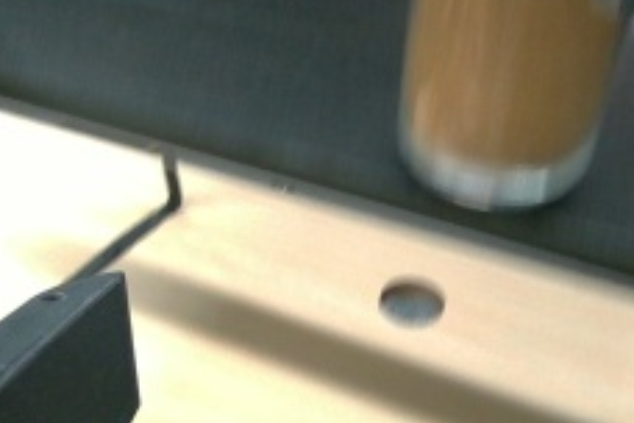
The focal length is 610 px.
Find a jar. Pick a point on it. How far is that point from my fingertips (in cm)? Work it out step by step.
Where the fingertips would meet: at (416, 285), depth ≈ 11.2 cm
Jar: at (504, 70), depth ≈ 16.9 cm
Forward = object depth - fingertip depth = 16.9 - 11.2 = 5.7 cm
Right of the fingertips ≈ 2.9 cm
Down from the fingertips ≈ -5.7 cm
Total distance = sqrt(forward^2 + right^2 + down^2) = sqrt(5.7^2 + 2.9^2 + (-5.7)^2) = 8.6 cm
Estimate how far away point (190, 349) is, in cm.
37.8
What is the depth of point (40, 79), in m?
0.232
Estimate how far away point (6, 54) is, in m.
0.251
